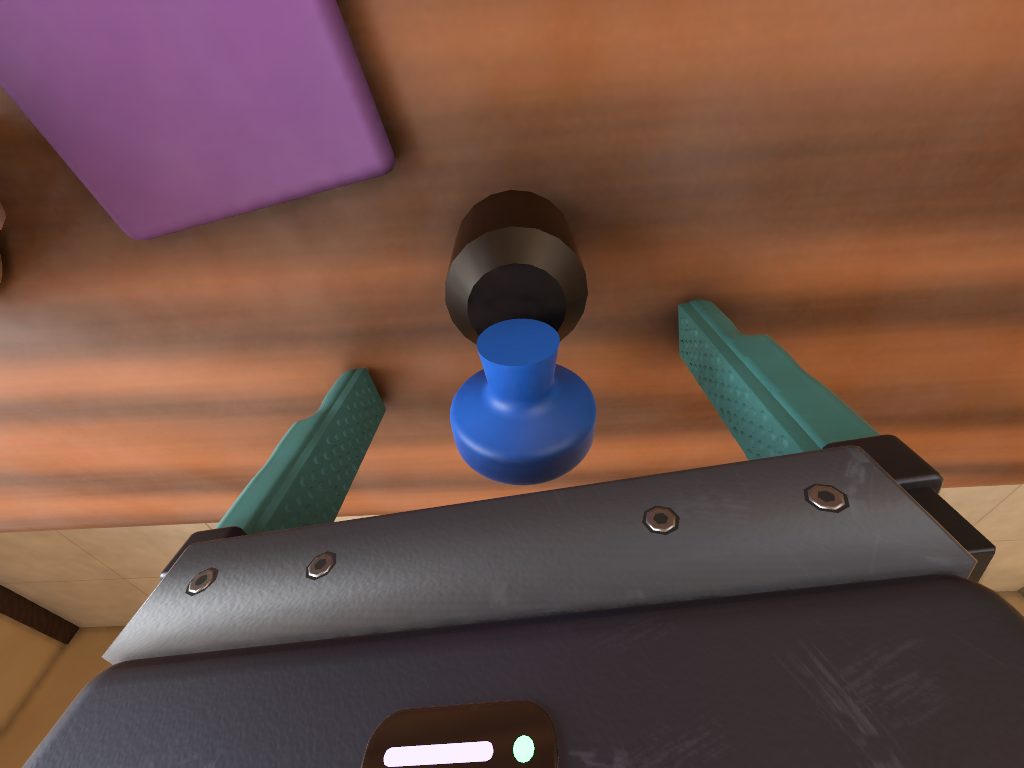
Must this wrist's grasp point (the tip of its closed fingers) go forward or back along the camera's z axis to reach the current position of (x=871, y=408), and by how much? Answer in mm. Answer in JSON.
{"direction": "forward", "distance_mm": 19}

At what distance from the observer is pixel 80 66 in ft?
0.300

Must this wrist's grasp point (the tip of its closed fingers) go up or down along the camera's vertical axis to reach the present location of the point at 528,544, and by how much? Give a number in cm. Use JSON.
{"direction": "down", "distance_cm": 3.1}

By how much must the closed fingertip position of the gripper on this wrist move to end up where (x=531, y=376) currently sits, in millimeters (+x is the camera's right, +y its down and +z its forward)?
(1, 7, -65)

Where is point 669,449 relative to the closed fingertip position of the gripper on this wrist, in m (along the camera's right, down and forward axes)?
(0.067, 0.037, 0.034)

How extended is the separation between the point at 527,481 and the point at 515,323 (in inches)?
1.42

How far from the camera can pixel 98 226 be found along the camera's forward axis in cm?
12.1

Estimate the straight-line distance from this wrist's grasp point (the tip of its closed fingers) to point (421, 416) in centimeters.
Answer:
4.9

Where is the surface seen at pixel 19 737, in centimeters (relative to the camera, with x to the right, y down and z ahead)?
(-219.8, 157.8, 188.5)

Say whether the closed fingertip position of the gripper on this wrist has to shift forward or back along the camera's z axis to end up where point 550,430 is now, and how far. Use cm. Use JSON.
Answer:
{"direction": "back", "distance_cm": 6.0}

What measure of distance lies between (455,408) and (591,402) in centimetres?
3.3

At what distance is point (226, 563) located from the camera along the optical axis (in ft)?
0.227

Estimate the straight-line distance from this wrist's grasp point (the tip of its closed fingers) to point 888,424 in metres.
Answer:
0.160

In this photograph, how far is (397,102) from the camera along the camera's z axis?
0.338 ft

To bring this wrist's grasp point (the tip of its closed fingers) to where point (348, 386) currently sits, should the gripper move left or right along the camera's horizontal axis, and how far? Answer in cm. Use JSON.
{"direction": "left", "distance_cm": 5.9}

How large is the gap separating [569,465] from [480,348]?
3.3cm

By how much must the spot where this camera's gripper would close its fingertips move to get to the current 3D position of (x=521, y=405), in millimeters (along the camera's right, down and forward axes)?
(-1, 13, -59)

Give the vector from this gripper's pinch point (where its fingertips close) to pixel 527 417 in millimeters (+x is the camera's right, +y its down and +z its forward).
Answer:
(1, 16, -59)

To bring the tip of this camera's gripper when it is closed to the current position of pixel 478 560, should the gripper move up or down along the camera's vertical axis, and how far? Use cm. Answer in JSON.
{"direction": "down", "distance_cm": 3.3}

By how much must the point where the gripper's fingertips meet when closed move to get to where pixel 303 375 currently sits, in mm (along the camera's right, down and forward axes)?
(-81, 5, 5)
